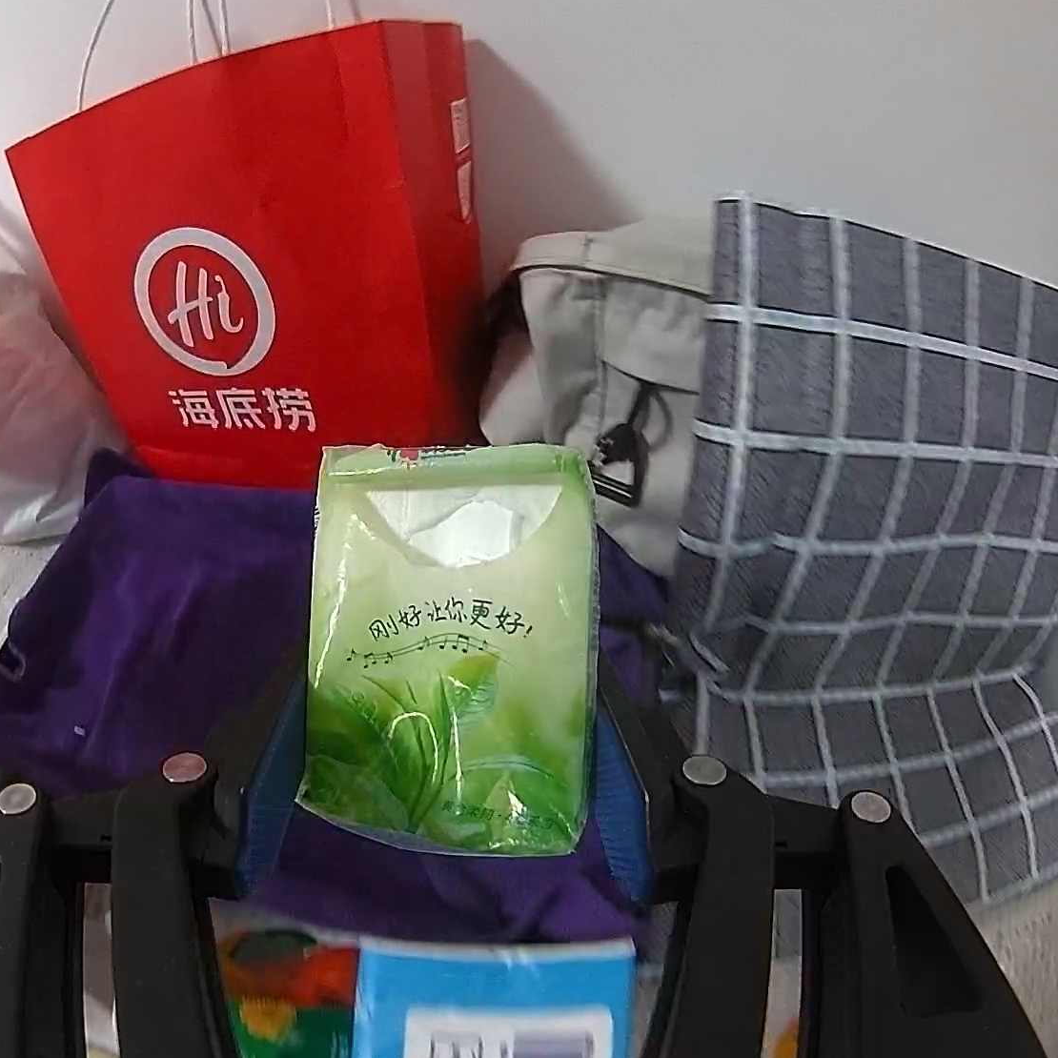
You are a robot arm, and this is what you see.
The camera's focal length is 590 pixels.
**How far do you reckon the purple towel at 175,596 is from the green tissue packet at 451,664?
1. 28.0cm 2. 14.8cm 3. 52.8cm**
1

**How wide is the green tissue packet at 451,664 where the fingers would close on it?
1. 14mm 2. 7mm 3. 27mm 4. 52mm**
4

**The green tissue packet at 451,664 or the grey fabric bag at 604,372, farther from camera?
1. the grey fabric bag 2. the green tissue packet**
1

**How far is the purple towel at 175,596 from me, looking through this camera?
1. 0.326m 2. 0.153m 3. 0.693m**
1

